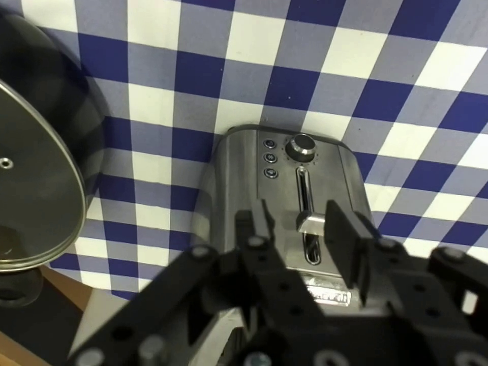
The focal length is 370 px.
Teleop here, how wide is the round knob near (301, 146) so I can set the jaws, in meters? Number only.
0.026
